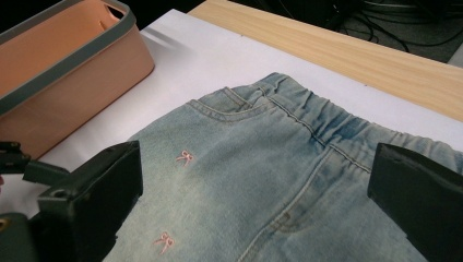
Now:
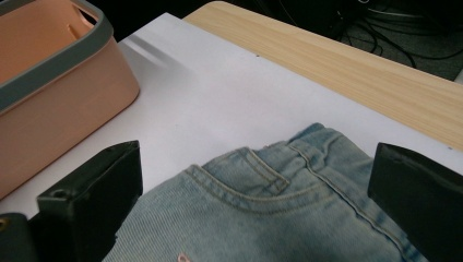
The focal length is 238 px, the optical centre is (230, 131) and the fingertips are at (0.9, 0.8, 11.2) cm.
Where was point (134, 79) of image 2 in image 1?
[150, 57]
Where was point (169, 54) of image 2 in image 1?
[176, 39]
